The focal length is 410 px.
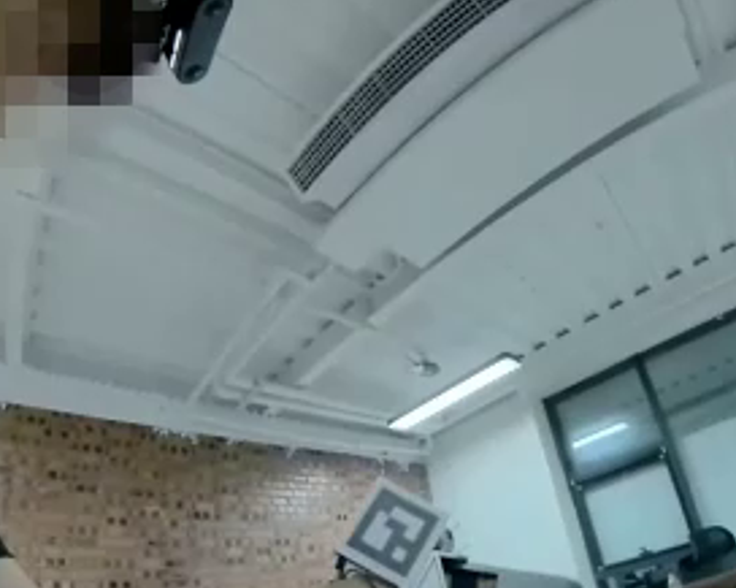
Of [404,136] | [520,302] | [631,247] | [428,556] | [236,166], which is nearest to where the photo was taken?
[428,556]

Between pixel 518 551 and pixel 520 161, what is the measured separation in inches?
120.43

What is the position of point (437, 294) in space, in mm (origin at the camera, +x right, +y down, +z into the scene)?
(445, -9, 2795)

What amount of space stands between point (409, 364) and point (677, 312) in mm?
2273

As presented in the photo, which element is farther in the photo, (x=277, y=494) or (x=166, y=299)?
(x=277, y=494)

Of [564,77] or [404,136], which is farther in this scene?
[404,136]

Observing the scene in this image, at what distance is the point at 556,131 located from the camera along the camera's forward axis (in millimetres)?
1528

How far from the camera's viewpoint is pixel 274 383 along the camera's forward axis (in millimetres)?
3224

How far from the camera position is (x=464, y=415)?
3.958 metres

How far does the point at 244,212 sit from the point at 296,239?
12.34 inches

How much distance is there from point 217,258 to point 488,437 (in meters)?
2.714

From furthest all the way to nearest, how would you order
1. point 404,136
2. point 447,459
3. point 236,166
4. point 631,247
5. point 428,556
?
1. point 447,459
2. point 631,247
3. point 236,166
4. point 404,136
5. point 428,556

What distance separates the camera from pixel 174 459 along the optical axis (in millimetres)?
2963

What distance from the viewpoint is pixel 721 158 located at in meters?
1.924

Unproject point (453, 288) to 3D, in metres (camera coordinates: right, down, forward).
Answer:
(0.548, -0.048, 2.770)

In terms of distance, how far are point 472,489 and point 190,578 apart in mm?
2513

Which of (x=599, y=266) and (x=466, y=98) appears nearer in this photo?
(x=466, y=98)

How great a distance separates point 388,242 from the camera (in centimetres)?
194.5

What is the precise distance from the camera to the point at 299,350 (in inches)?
126.49

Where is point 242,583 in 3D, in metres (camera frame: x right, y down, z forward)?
(-1.056, 1.922, 2.565)

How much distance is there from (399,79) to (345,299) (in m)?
1.600

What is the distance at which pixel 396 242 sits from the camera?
1.943 m

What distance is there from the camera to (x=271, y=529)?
9.681 feet
